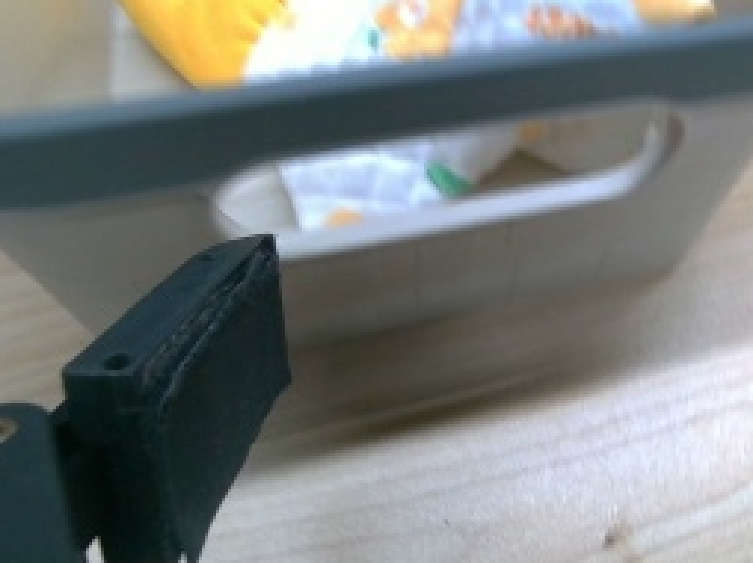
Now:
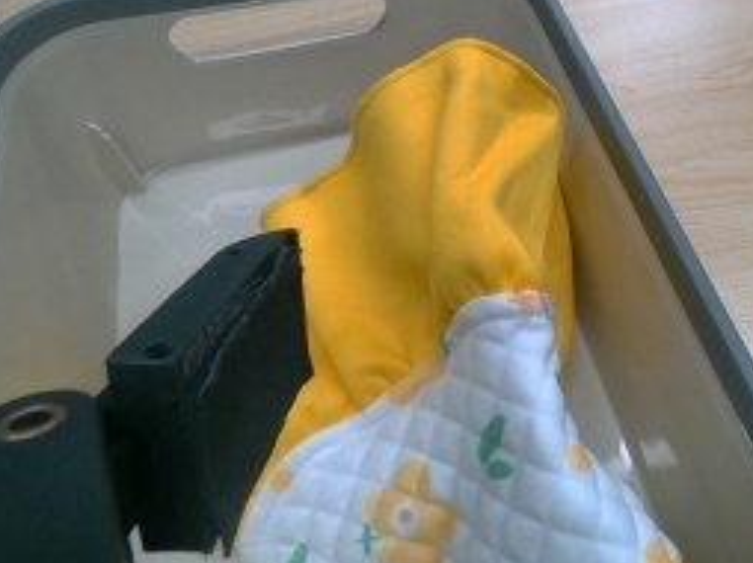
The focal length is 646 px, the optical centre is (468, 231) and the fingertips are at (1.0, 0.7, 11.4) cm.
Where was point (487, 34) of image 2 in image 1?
out of view
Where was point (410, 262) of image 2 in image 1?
out of view
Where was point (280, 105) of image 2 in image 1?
out of view
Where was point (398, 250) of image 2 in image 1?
out of view
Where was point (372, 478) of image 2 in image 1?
[381, 0]
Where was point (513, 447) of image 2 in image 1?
out of view
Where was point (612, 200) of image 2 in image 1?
out of view
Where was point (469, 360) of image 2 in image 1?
out of view
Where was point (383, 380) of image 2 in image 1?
out of view
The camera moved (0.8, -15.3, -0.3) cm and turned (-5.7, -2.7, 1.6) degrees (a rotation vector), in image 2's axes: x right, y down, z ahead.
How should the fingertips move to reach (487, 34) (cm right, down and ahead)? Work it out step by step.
Same point in image 1: out of view, so can't triangulate
Estimated depth ≈ 26.1 cm
Right of the camera = (x − centre x) × depth / focal length = (487 − 468) × 26.1 / 646 = 0.8 cm
Down from the camera = (y − centre y) × depth / focal length = (34 − 231) × 26.1 / 646 = -8.0 cm
From the fingertips = (right, down, depth) − fingertips = (0.8, -8.0, 26.1) − (1.0, 0.7, 11.4) = (-0.2, -8.7, 14.7) cm
Between the fingers? no
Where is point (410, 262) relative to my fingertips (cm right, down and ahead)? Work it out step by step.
Same point in image 1: out of view, so can't triangulate
Estimated depth ≈ 18.4 cm
Right of the camera = (x − centre x) × depth / focal length = (410 − 468) × 18.4 / 646 = -1.7 cm
Down from the camera = (y − centre y) × depth / focal length = (262 − 231) × 18.4 / 646 = 0.9 cm
From the fingertips = (right, down, depth) − fingertips = (-1.7, 0.9, 18.4) − (1.0, 0.7, 11.4) = (-2.7, 0.2, 7.0) cm
Between the fingers? no
